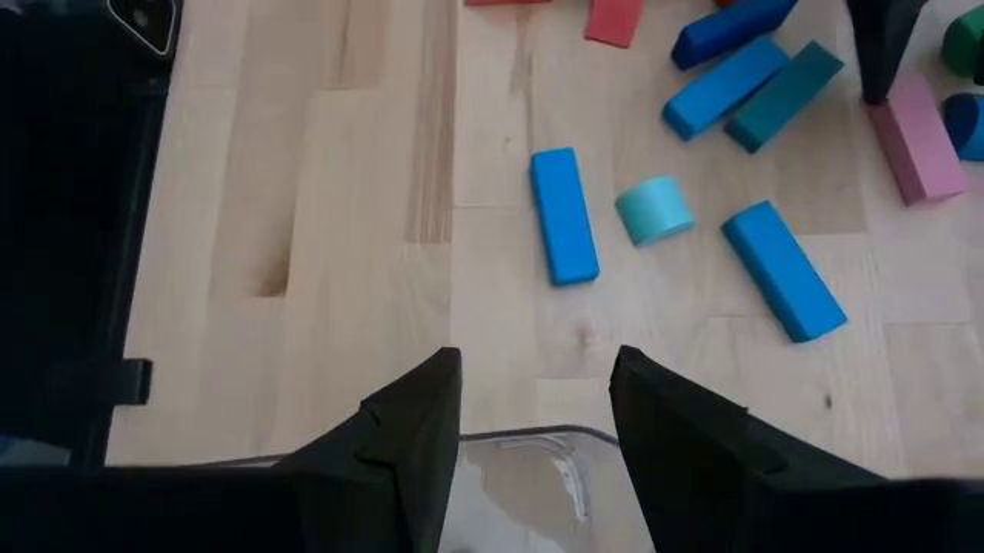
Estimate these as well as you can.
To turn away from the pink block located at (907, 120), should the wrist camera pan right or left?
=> Left.
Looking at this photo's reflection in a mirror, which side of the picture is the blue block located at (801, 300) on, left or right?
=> Left.
